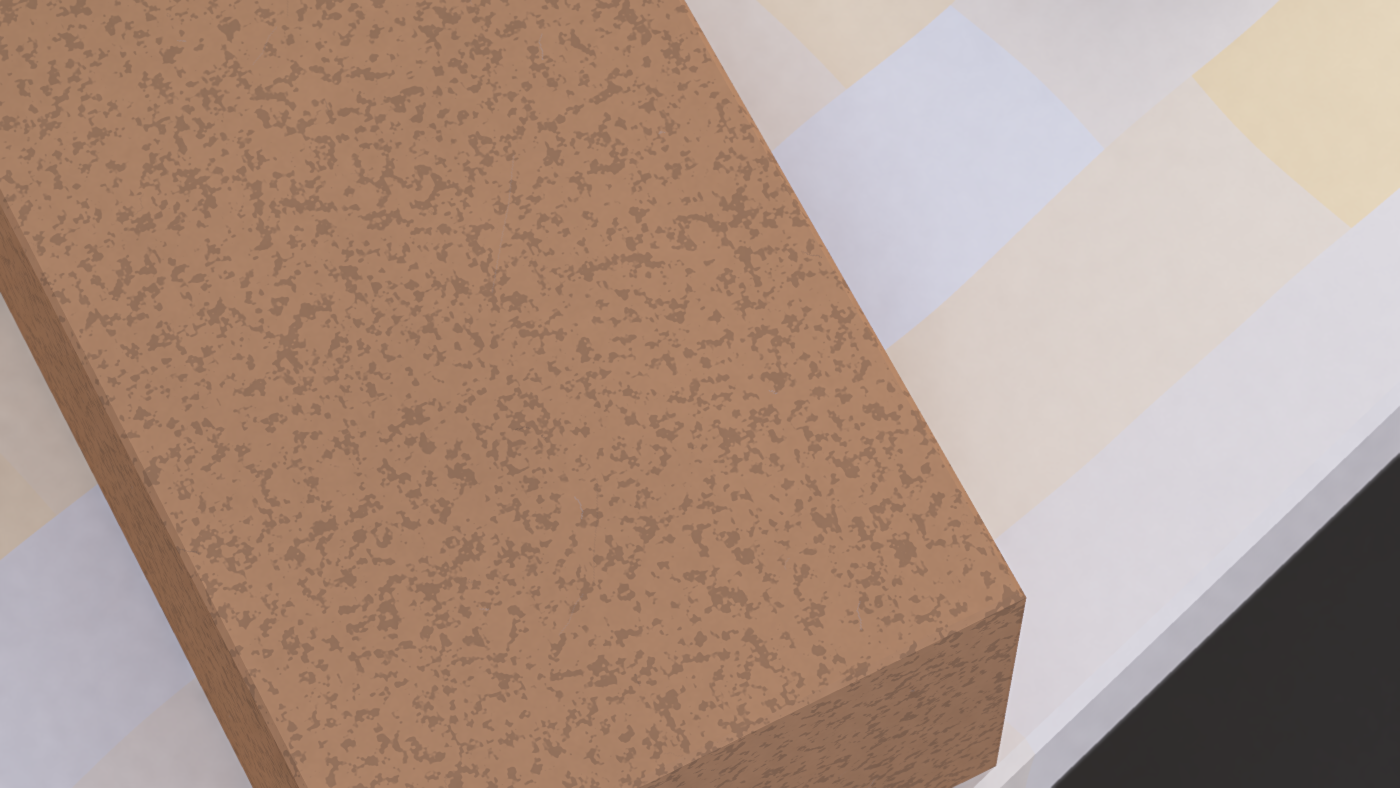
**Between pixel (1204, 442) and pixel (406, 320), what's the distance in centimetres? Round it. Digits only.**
12

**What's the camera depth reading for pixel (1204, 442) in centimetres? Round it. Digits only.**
70

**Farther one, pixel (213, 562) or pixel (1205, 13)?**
pixel (1205, 13)

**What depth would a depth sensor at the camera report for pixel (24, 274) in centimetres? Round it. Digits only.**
66

